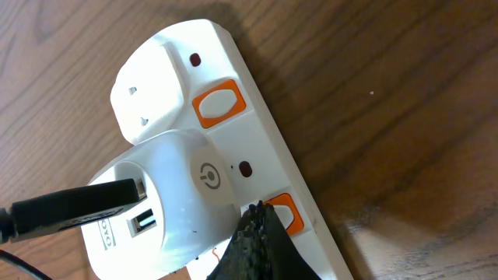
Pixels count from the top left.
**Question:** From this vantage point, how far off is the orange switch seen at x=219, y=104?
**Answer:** 11.1 cm from the camera.

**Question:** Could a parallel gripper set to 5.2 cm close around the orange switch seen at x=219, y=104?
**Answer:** Yes

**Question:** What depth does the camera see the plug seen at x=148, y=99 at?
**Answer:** Estimated at 12.3 cm.

